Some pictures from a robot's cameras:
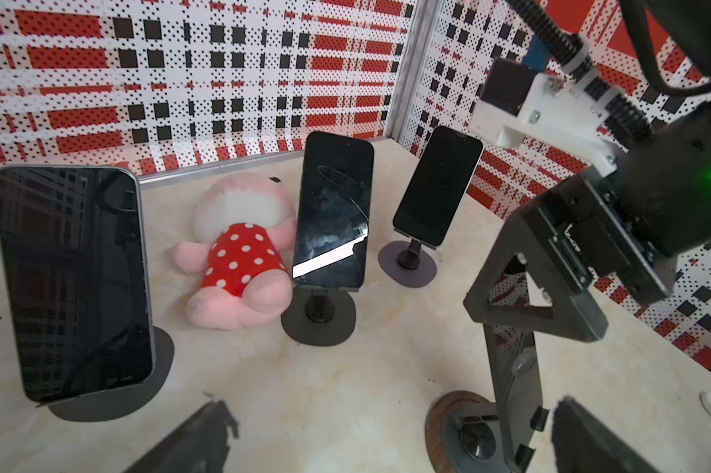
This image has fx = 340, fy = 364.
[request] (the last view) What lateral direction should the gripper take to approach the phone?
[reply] left
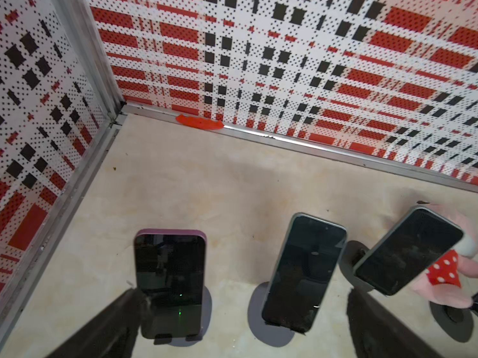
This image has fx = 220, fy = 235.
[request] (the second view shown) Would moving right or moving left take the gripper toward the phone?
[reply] right
